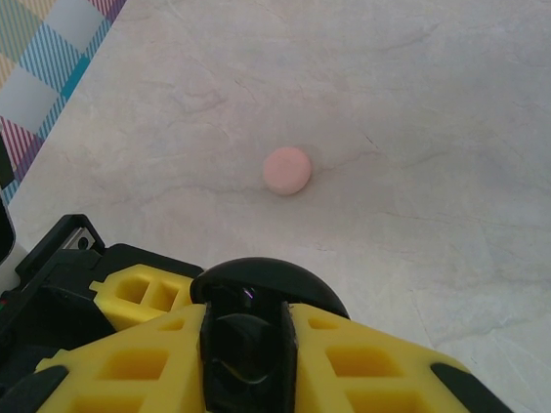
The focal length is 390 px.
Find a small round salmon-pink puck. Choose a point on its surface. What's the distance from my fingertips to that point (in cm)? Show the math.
Where the fingertips would meet: pixel (246, 324), depth ≈ 9.3 cm
Small round salmon-pink puck: pixel (287, 169), depth ≈ 37.7 cm
Forward = object depth − fingertip depth = 37.7 − 9.3 = 28.4 cm
Right of the fingertips ≈ 4.5 cm
Down from the fingertips ≈ -4.6 cm
Distance = √(forward² + right² + down²) = √(28.4² + 4.5² + (-4.6)²) = 29.1 cm
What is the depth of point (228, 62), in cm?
50.5
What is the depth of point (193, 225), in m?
0.427
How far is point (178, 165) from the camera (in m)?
0.474
